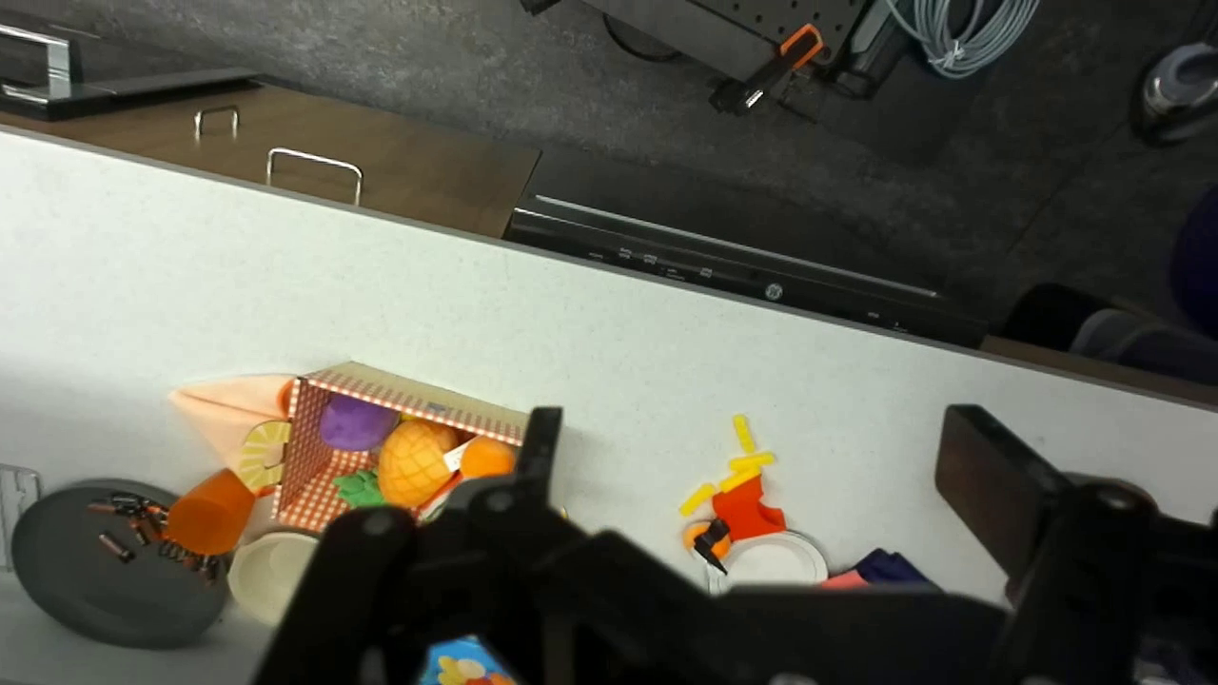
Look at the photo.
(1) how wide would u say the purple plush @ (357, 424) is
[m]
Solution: That'd be about 0.07 metres.
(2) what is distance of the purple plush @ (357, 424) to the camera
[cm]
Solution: Close to 74 centimetres.
